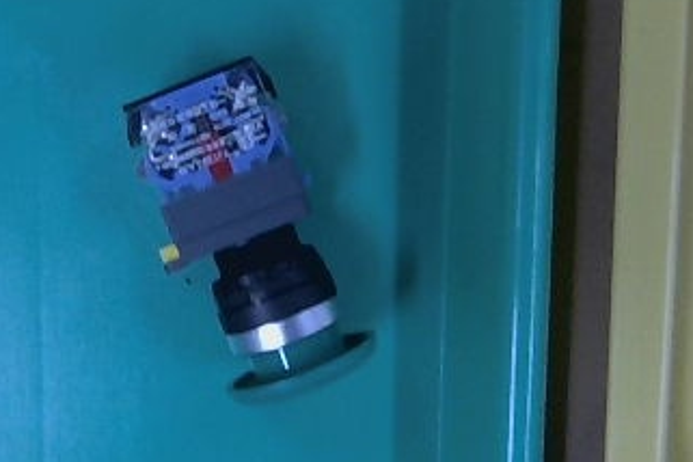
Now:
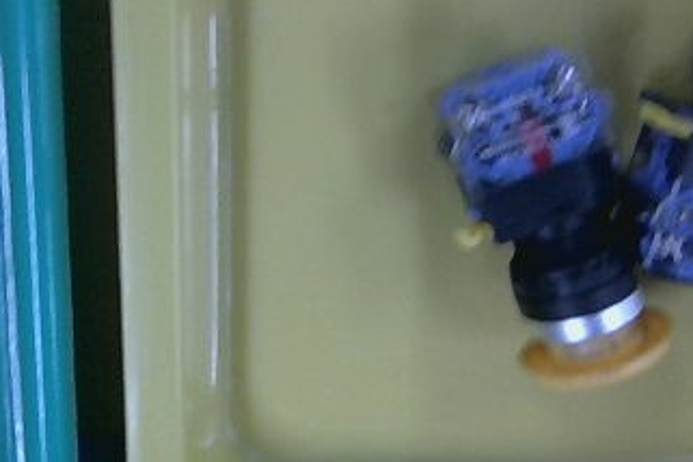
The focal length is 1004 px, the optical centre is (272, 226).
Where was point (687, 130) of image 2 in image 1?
out of view
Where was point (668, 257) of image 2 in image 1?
out of view
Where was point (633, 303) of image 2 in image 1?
out of view
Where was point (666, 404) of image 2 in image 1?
out of view
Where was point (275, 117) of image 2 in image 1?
out of view
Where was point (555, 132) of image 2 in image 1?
out of view
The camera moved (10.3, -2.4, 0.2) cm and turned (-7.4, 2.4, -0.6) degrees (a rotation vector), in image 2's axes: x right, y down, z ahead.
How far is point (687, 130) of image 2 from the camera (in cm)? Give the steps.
Same point in image 1: out of view, so can't triangulate
Estimated depth: about 22.5 cm
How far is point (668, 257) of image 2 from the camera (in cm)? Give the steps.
Same point in image 1: out of view, so can't triangulate
Estimated depth: about 23.4 cm
